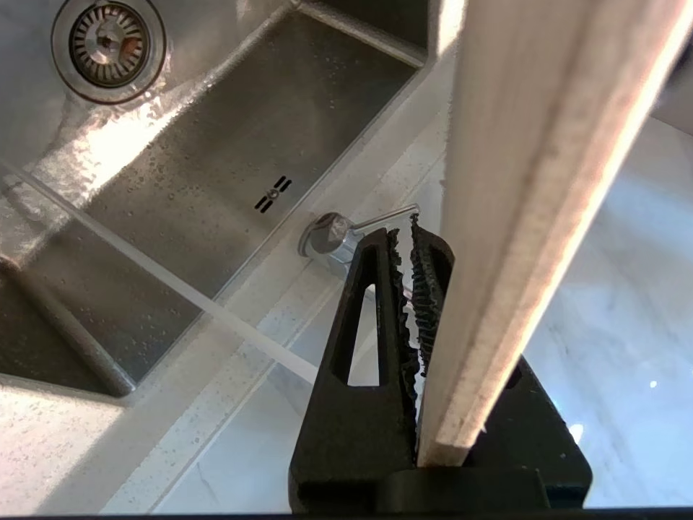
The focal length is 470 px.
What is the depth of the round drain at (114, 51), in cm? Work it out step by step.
True size ≈ 11.1 cm
Edges: (53, 51), (164, 51)
Size in the image = 164 - 53 = 111 px
Distance = focal length × true size / size in the image = 470 × 11.1 / 111 = 47.0 cm
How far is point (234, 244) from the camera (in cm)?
49.7
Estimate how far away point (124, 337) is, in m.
0.466
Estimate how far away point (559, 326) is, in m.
0.529
